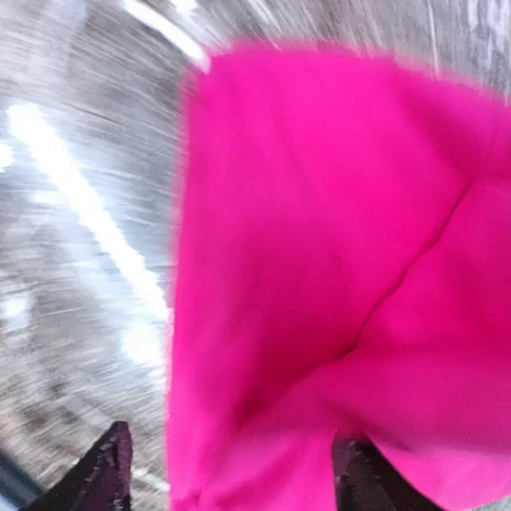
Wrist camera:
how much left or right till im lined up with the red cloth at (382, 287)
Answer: 5.4 centimeters to the right
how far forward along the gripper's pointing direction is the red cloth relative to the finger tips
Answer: 4.6 centimeters
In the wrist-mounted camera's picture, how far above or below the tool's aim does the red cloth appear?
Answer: 2.1 centimeters up
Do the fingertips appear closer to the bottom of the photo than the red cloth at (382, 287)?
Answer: yes
